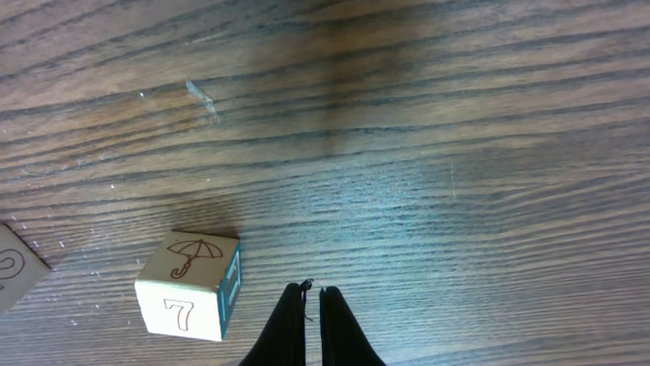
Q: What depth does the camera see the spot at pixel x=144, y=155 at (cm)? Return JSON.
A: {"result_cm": 12.4}
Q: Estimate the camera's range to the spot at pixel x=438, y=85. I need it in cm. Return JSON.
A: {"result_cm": 10.4}
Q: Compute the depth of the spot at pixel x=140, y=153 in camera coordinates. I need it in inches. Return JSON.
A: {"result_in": 4.9}
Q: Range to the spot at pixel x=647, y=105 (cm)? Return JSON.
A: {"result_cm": 10.2}
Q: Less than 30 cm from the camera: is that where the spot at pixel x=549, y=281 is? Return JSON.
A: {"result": true}
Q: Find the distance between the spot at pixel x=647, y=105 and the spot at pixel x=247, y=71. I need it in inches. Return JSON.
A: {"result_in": 5.0}
